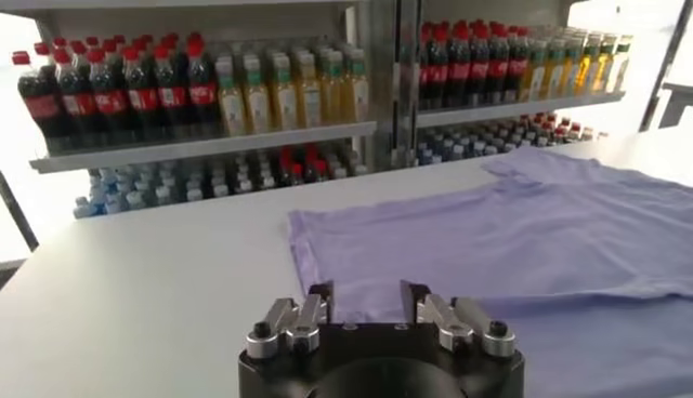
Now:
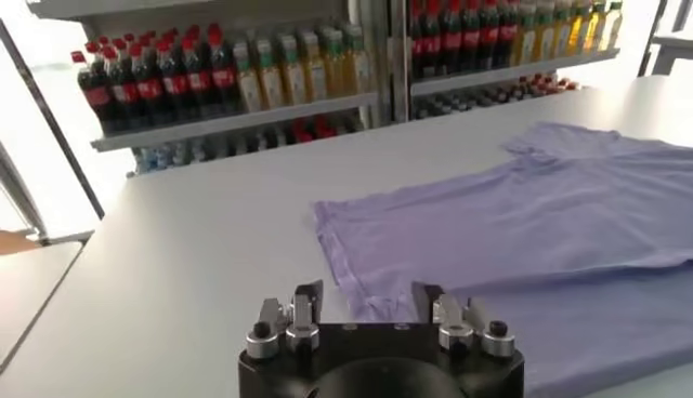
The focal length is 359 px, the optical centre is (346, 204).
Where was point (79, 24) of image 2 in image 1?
[33, 21]
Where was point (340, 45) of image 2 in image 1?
[339, 68]
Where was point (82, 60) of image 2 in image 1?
[26, 62]
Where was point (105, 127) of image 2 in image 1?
[51, 144]
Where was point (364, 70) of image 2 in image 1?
[363, 97]
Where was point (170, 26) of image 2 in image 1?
[143, 32]
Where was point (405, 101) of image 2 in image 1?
[408, 132]
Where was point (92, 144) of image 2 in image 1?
[32, 164]
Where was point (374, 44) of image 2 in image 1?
[373, 70]
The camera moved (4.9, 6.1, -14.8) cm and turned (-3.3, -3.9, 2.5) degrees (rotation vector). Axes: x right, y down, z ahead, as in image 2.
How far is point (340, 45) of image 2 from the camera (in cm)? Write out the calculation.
Match in image 1: (339, 68)
Lens distortion: small
Corrected for the turn = (339, 68) rotated by (3.3, 3.9, -2.5) degrees = (357, 44)
Parallax in x = 357 - 340 = 17 px
Pixels from centre = 357 - 346 = 11 px
Depth = (focal length · move right - pixels from centre · move ahead) / parallax = (359 · 4.9 - 11 · (-14.8)) / 17 = (1759.1 - (-162.8)) / 17 = 1921.9 / 17 = 113.1 cm
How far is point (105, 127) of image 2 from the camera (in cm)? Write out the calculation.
Match in image 1: (51, 144)
Lens distortion: small
Corrected for the turn = (51, 144) rotated by (3.3, 3.9, -2.5) degrees = (85, 138)
Parallax in x = 85 - 105 = -20 px
Pixels from centre = 85 - 346 = -261 px
Depth = (focal length · move right - pixels from centre · move ahead) / parallax = (359 · 4.9 - (-261) · (-14.8)) / (-20) = (1759.1 - 3862.8) / (-20) = -2103.7 / (-20) = 105.2 cm
